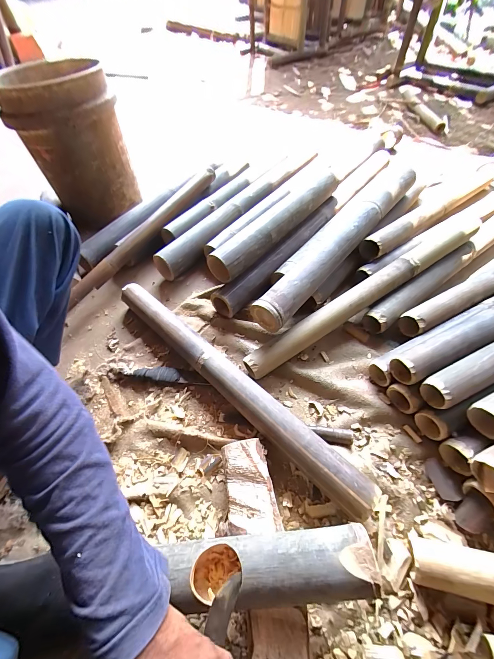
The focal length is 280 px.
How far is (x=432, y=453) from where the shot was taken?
483mm

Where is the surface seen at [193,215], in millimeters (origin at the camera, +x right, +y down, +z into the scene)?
(-161, -335, 836)

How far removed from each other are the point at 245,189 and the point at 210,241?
0.881 feet

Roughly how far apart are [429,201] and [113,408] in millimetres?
1043

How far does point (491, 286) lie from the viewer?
64.4cm

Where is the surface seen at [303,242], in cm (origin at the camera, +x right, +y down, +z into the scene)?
(14.8, -23.0, 76.7)

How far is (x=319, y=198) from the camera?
775 mm

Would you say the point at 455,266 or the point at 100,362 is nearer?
the point at 100,362

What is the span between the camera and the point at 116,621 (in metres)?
0.206

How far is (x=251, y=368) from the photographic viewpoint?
0.549 metres

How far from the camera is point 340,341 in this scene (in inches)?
25.00

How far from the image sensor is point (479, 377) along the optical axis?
0.466 metres

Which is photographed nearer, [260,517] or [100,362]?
[260,517]

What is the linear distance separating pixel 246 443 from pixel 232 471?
4.8cm

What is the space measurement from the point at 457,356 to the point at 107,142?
987 mm

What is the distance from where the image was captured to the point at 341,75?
6.597 ft

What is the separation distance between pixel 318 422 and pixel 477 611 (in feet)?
0.994

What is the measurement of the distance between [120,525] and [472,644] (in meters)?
0.450

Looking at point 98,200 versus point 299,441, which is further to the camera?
point 98,200

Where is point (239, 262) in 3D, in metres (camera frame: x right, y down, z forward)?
(-0.019, -0.146, 0.627)

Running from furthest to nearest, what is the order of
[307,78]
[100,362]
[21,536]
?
[307,78], [100,362], [21,536]

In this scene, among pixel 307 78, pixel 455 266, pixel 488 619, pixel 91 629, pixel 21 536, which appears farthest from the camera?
pixel 307 78

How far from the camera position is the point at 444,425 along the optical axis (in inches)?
18.48
